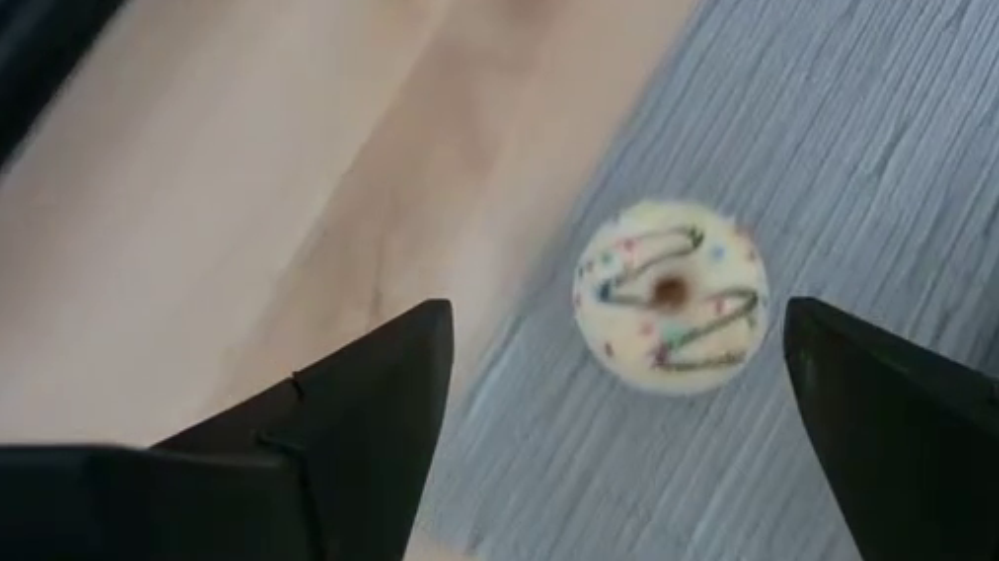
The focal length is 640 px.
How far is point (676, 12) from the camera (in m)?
0.194
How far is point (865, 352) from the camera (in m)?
0.082
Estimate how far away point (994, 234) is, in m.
0.175
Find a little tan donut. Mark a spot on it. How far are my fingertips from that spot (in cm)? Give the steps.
Where the fingertips would meet: at (624, 332), depth: about 11.0 cm
Little tan donut: at (672, 275), depth: about 15.9 cm
Ahead = object depth - fingertip depth = 15.9 - 11.0 = 4.9 cm
Right of the fingertips: about 1.6 cm
Down from the fingertips: about -0.5 cm
Total distance = sqrt(ahead^2 + right^2 + down^2) = sqrt(4.9^2 + 1.6^2 + (-0.5)^2) = 5.2 cm
